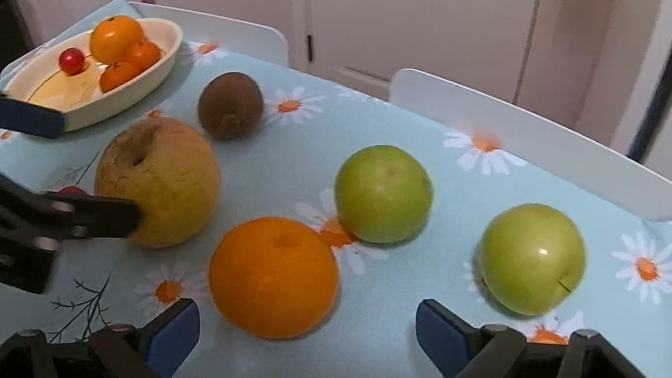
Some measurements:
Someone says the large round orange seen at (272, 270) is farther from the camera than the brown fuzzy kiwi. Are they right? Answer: No
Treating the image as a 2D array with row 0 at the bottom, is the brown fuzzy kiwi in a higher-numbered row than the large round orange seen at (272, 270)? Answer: Yes
